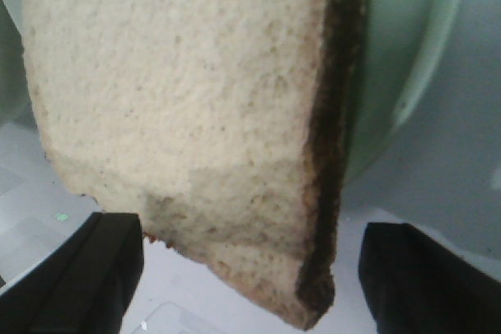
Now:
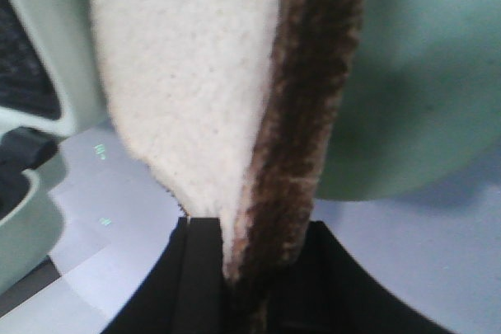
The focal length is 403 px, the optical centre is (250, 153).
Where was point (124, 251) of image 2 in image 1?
hidden
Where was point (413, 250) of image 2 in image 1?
hidden
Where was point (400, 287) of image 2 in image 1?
hidden
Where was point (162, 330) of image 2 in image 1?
on the gripper
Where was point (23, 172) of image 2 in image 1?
out of view
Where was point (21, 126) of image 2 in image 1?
out of view
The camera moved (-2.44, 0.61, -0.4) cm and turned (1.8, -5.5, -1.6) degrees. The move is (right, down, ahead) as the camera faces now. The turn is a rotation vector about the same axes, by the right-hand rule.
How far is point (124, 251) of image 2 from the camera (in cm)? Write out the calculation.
In image 1: hidden, so can't triangulate
Depth by eye ≈ 44.3 cm
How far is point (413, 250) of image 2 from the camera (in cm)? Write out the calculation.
In image 1: hidden, so can't triangulate
Depth by eye ≈ 16.5 cm
